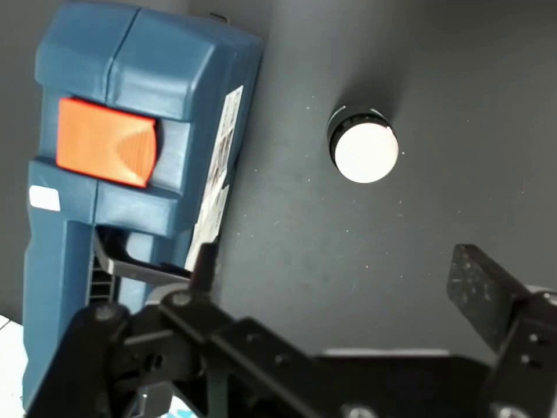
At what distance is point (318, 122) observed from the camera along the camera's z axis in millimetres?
491

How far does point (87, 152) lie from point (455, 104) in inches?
15.21

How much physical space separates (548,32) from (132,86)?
422 millimetres

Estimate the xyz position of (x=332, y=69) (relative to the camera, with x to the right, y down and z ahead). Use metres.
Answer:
(0.059, -0.152, 0.470)

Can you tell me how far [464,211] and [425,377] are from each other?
0.468 metres

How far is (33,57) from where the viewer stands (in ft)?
1.602

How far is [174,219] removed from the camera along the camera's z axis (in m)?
0.271

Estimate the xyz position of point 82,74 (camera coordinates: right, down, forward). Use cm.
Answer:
(-11.4, -7.9, 24.3)

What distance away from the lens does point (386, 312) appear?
1.892 ft

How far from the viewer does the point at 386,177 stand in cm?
50.9

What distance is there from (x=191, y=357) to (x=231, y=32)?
0.312 m

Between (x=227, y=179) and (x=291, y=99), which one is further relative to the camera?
(x=291, y=99)

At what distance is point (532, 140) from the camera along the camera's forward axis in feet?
1.583

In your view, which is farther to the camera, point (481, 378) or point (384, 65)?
point (384, 65)

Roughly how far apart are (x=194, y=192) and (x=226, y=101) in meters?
0.076

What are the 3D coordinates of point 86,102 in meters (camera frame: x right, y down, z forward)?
(-0.115, -0.064, 0.252)

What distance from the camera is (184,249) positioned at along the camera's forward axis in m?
0.322

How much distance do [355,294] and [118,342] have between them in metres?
0.500

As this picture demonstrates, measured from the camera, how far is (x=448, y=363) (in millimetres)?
96

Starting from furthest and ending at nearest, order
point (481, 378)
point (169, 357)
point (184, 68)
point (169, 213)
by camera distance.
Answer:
point (169, 213), point (184, 68), point (169, 357), point (481, 378)

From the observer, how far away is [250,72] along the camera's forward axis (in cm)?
41.2

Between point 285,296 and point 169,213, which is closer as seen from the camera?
point 169,213

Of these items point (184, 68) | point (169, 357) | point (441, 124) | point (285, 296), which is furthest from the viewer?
point (285, 296)
